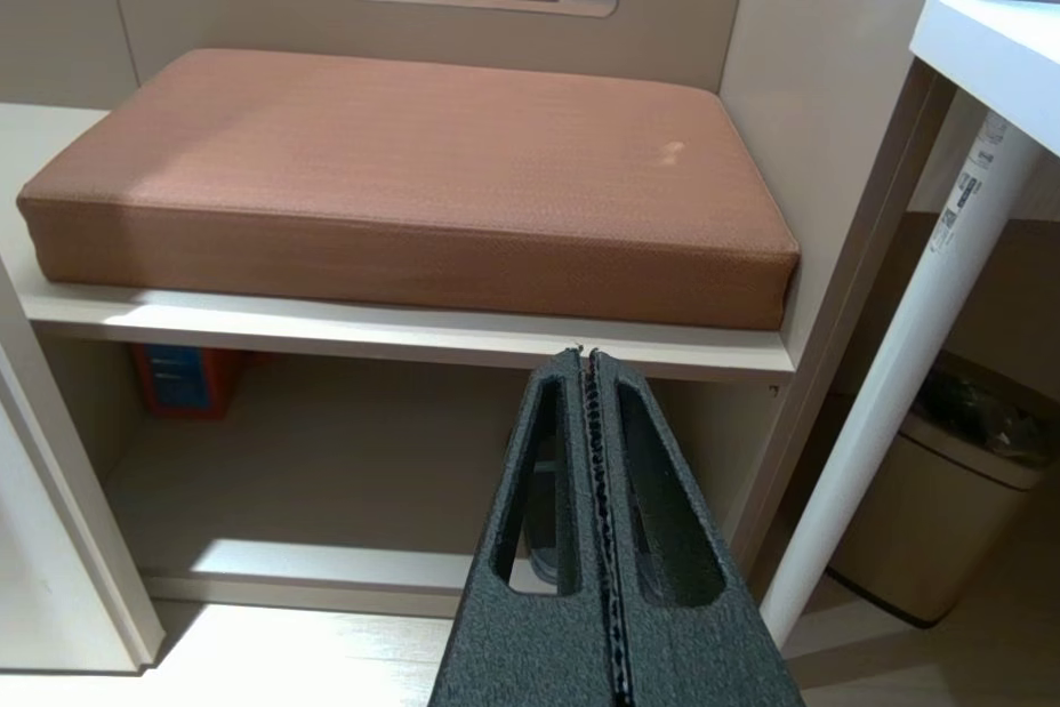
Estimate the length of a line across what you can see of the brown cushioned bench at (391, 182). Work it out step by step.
Real size ~ 66.2 cm
Edges: (53, 159), (778, 209)
Size in the image = sqrt((778 - 53)**2 + (209 - 159)**2) = 727 px
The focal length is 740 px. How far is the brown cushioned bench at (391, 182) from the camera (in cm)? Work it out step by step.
Depth = focal length * real size / size in the image = 740 * 66.2 / 727 = 67.4 cm
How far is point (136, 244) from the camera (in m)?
0.651
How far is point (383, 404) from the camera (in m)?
1.094
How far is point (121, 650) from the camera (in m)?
0.799
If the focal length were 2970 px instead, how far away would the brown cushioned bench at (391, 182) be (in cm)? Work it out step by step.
Depth = focal length * real size / size in the image = 2970 * 66.2 / 727 = 270.4 cm
